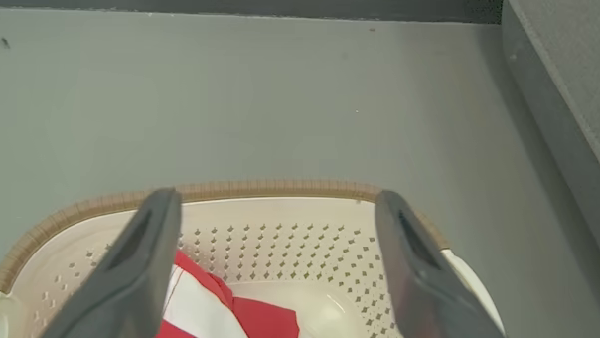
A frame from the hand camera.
Compute the norm of the vector from pixel (x=387, y=58) to pixel (x=164, y=85). Answer in cm. Roughly is fine. Just the number. 30
Depth estimate for pixel (x=300, y=291), please. Answer in cm. Roughly is fine. Just the number. 45
From pixel (x=300, y=291), how far is pixel (x=321, y=75)? Answer in cm. Roughly is fine. Just the number. 29
How far is pixel (x=256, y=147) from me, looking through this camera? Answer in cm. Roughly is fine. Just the number. 54
For this image, determine the depth of pixel (x=555, y=237). Answer in cm. Roughly is fine. Just the number. 57
If you measured from the camera, how much farther would pixel (x=387, y=58) be than pixel (x=164, y=85)? Answer in cm. Roughly is fine. Just the number. 10
